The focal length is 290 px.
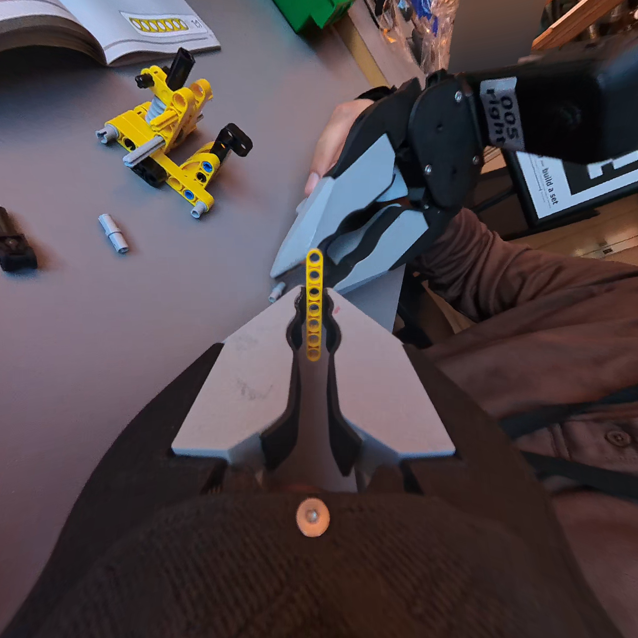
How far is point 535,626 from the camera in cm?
4.0

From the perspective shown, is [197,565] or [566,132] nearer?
[197,565]

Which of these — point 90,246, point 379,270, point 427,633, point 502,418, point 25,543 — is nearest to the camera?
point 427,633

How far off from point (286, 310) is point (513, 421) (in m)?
0.239

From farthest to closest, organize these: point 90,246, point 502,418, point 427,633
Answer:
point 502,418 > point 90,246 > point 427,633

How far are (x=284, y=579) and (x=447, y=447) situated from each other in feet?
0.138

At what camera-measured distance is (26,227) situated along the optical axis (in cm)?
10.3

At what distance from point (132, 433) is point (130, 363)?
0.055 m

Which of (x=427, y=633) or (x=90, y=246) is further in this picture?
(x=90, y=246)

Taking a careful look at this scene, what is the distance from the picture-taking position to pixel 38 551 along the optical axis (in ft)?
0.266

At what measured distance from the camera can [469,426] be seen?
70 millimetres

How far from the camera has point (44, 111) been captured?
0.391 ft

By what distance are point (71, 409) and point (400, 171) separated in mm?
210

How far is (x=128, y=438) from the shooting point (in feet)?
0.217

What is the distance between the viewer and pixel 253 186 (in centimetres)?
19.9

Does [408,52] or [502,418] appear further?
[408,52]

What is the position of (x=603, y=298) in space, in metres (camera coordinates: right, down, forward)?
(0.284, -0.021, 0.291)

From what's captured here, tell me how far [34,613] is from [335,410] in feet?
0.195

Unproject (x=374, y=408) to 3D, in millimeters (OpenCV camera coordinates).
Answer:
(14, 23, 74)

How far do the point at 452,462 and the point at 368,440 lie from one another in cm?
1.8

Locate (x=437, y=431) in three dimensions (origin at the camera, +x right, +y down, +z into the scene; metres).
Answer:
(0.028, 0.027, 0.069)

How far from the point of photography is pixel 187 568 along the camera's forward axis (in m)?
0.044

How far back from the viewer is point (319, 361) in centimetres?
18.9
